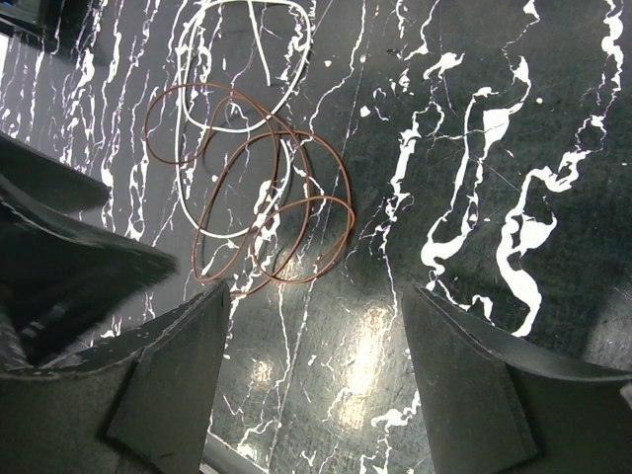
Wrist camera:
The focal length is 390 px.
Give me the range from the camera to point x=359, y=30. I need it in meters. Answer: Around 0.254 meters.
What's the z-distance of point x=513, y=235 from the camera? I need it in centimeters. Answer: Around 19.9 centimeters.
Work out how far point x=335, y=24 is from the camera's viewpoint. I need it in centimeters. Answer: Around 26.5 centimeters.
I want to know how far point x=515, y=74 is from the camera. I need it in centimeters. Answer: Around 20.4 centimeters.
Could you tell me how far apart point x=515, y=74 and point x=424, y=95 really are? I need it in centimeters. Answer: Around 4.9 centimeters.
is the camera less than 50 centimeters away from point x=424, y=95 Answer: Yes.
